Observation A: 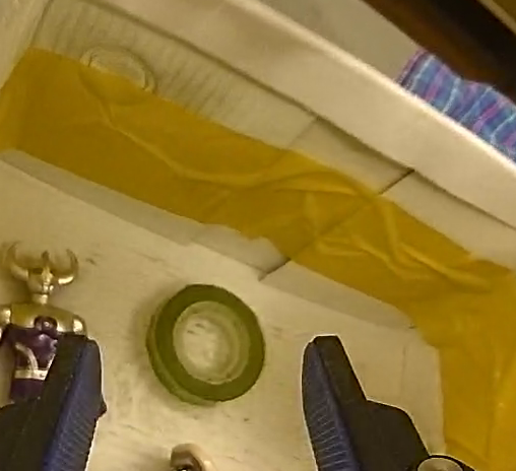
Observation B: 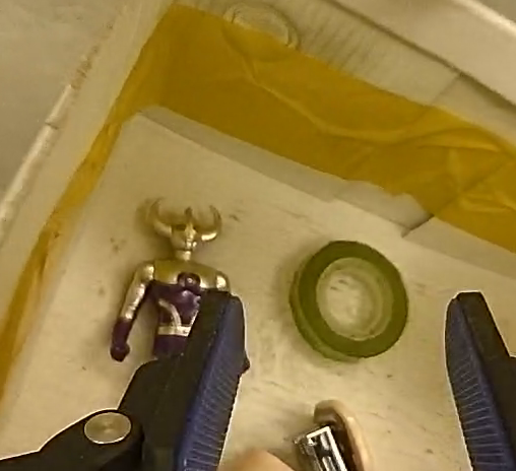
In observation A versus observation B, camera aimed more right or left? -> Right.
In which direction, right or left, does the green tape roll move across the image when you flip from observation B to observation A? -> Left.
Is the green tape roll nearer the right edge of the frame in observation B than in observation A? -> Yes.
